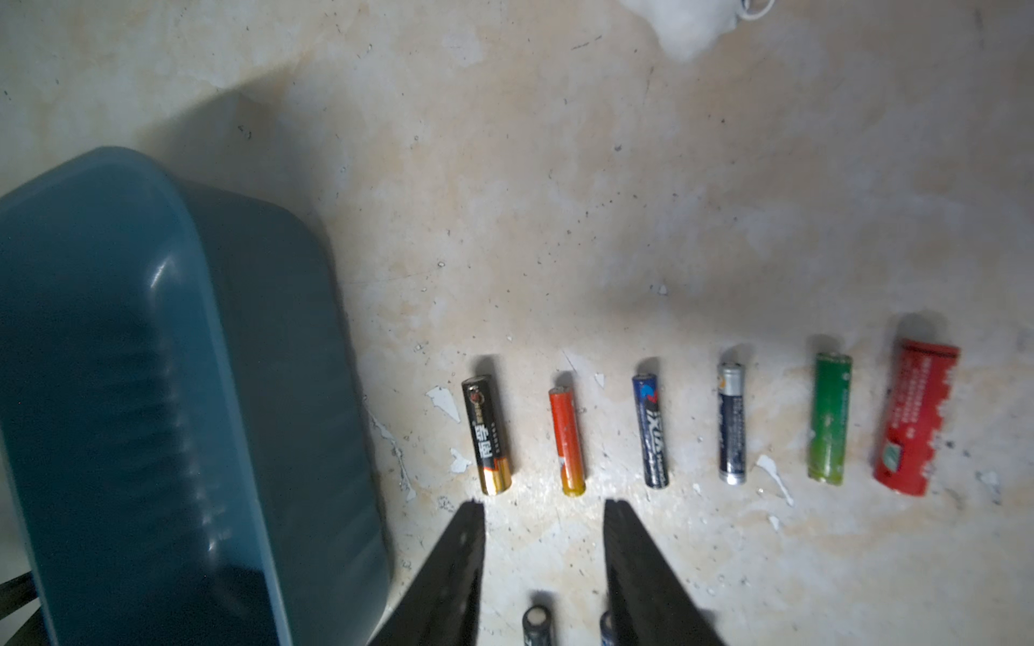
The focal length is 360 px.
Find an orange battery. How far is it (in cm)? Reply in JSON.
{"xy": [561, 398], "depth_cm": 15.3}
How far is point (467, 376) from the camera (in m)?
0.174
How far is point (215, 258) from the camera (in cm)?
12.6
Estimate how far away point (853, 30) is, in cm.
12.1
